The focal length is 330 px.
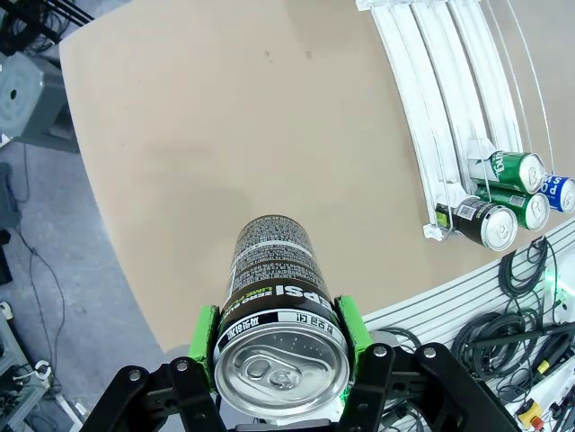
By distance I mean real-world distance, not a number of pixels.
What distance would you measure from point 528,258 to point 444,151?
47.3 centimetres

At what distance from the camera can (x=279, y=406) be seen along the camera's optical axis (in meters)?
0.110

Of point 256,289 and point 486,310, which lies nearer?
point 256,289

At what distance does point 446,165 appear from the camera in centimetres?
45.4

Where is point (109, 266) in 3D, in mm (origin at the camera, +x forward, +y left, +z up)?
(1365, 830, -219)

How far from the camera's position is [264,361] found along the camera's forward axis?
108 millimetres

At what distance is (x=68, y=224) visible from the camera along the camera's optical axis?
1.315 metres

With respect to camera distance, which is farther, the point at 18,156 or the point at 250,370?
the point at 18,156

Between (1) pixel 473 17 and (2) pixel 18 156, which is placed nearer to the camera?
(1) pixel 473 17

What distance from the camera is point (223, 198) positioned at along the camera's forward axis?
1.491 ft

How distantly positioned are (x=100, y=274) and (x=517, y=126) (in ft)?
5.384

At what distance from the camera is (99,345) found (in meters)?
1.453

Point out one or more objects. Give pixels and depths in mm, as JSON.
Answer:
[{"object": "can", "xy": [274, 269], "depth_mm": 150}]

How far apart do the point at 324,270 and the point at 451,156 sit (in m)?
0.264

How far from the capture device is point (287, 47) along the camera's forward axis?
41.5cm

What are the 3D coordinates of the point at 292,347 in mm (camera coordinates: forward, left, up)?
(108, -2, -45)

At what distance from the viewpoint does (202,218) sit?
1.504 ft

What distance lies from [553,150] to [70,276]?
188.3 cm
